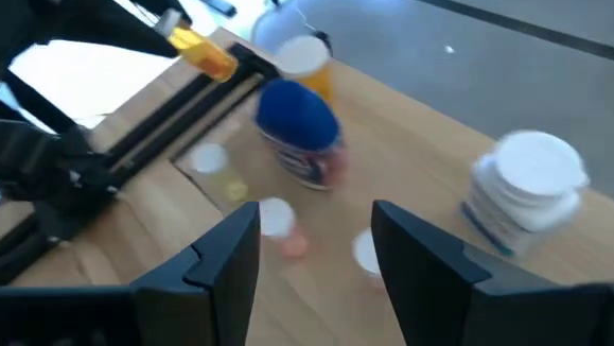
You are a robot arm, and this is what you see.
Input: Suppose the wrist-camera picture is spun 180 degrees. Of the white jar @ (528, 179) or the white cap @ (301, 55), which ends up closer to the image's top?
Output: the white jar
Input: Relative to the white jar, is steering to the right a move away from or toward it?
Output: toward
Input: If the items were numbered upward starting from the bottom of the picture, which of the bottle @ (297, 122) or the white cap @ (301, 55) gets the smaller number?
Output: the bottle
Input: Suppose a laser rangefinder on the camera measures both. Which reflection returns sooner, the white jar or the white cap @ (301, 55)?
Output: the white jar
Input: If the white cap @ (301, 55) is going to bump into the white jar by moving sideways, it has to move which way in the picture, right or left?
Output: right
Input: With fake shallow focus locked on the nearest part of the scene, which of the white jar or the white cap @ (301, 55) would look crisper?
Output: the white jar
